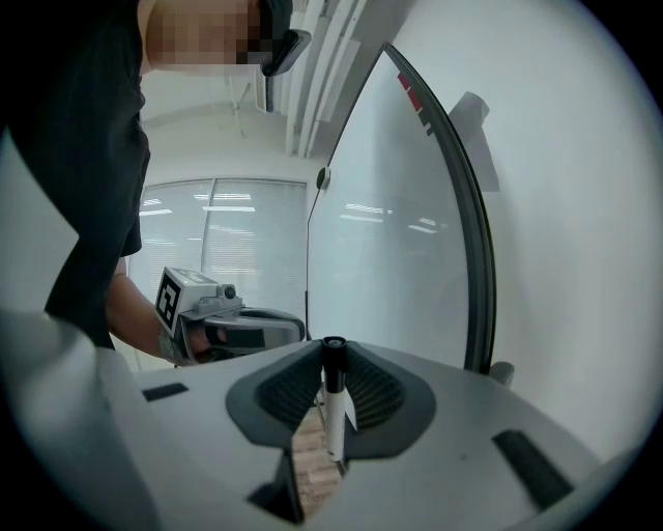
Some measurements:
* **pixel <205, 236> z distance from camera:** 127.3 cm
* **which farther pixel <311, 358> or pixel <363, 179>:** pixel <363, 179>
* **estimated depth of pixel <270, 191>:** 150.2 cm
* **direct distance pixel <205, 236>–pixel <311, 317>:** 129.9 cm
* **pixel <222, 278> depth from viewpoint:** 129.8 cm
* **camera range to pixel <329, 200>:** 58.0 cm
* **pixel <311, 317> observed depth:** 102.6 cm
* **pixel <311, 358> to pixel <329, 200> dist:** 58.1 cm
